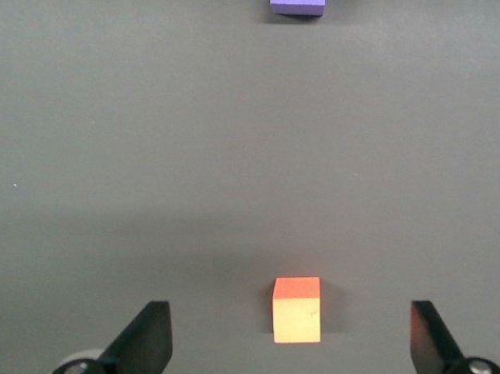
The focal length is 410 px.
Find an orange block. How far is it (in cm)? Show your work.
Pixel: (296, 300)
Opposite edges: (295, 277), (297, 342)
Size in the image = √((297 − 295)² + (342 − 277)²) = 65 px
Actual size ≈ 8.4 cm
Distance from the camera = focal length × actual size ÷ size in the image = 410 × 8.4 ÷ 65 = 53.0 cm
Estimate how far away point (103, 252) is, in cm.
56.8
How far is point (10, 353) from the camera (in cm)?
59.5
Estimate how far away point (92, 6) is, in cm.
51.2
